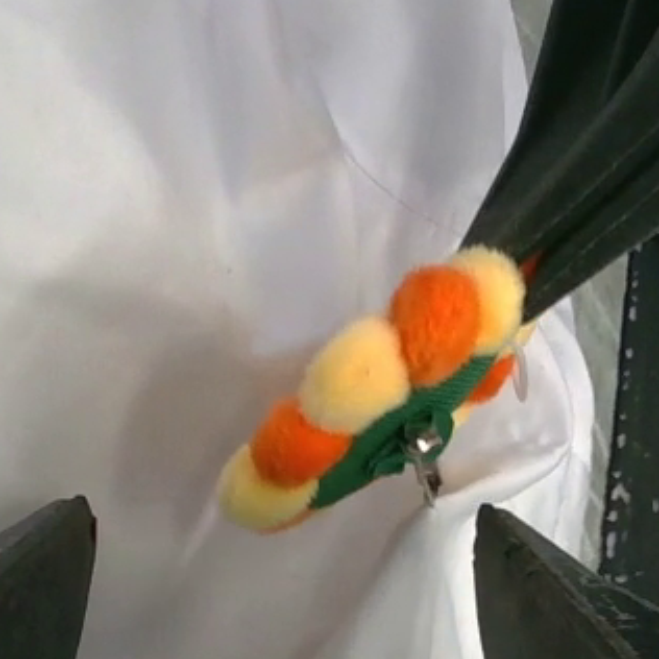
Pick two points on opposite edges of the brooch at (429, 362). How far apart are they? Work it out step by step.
True size ~ 5.3 cm
Edges: (291, 526), (515, 262)
Size in the image = sqrt((515 - 291)**2 + (526 - 262)**2) = 346 px
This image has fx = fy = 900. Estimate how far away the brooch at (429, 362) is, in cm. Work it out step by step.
Distance from the camera = focal length * true size / size in the image = 900 * 5.3 / 346 = 13.8 cm
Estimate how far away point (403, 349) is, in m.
0.129
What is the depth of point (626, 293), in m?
0.363
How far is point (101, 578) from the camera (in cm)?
16.5
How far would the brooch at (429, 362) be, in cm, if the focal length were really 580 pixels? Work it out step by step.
Distance from the camera = focal length * true size / size in the image = 580 * 5.3 / 346 = 8.9 cm
